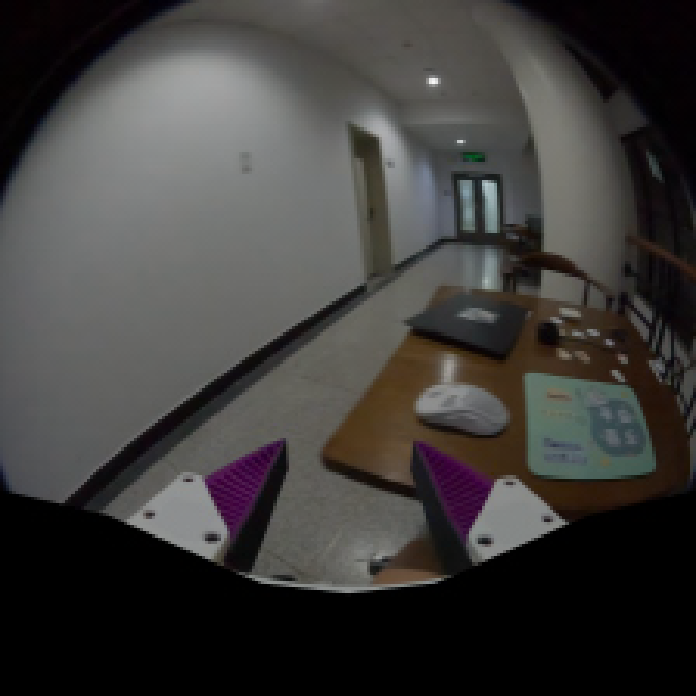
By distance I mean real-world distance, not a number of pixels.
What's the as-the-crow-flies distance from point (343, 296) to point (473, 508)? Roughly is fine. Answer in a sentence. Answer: distance from point (343, 296) to point (473, 508) is roughly 2.8 m
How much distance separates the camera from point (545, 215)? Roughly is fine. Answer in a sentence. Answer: The camera is separated from point (545, 215) by 1.3 m.
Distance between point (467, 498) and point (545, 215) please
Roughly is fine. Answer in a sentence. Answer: Going straight from point (467, 498) to point (545, 215) covers 2.1 m.
